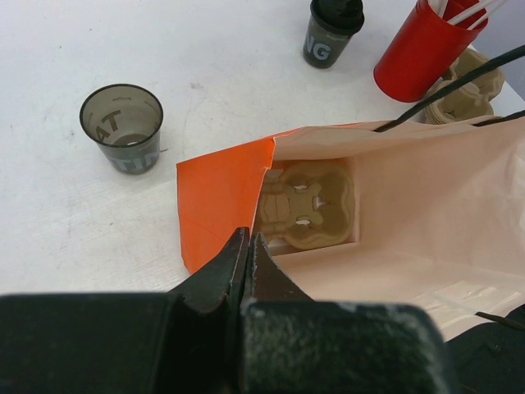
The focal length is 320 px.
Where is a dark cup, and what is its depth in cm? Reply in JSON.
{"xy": [120, 115], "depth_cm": 41.0}
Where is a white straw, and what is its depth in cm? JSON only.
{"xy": [463, 16], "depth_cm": 49.5}
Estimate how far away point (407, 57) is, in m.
0.521
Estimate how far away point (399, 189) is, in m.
0.354
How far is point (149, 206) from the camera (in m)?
0.418
